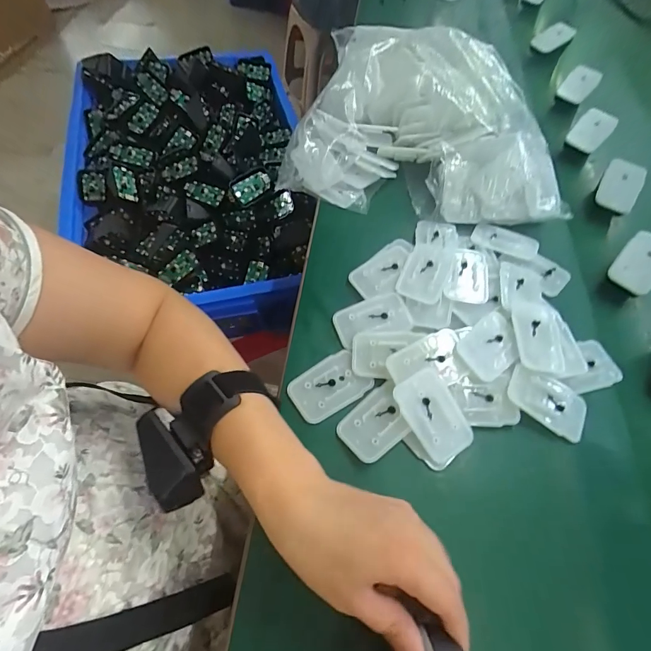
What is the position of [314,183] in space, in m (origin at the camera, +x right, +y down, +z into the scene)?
(-0.013, -0.169, 0.452)

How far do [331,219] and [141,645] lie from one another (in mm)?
415

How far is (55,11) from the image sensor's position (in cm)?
156.7

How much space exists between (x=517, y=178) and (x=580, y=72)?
0.899ft

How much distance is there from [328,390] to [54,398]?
19.2cm

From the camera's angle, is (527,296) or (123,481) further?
(527,296)

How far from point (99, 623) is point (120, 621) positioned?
0.01 m

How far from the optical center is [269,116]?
27.07 inches

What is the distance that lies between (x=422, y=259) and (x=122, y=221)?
457mm

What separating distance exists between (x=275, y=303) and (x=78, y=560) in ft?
1.16

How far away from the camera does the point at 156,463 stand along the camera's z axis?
0.25 m

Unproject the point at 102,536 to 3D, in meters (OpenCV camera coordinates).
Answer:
(-0.155, 0.147, 0.264)

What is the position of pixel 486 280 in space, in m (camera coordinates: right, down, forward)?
(0.157, -0.044, 0.371)

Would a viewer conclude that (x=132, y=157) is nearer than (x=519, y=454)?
No

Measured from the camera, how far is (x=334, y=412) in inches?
12.48

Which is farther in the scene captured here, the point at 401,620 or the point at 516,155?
the point at 516,155

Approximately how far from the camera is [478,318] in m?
0.35

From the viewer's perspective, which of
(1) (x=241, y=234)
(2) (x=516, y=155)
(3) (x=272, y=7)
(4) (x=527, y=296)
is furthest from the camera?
(3) (x=272, y=7)

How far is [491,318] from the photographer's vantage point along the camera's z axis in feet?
1.14

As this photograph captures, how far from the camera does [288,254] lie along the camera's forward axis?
2.003 feet

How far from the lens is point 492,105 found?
0.41 meters

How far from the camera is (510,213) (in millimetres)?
421

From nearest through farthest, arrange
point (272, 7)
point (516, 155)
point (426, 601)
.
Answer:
point (426, 601)
point (516, 155)
point (272, 7)
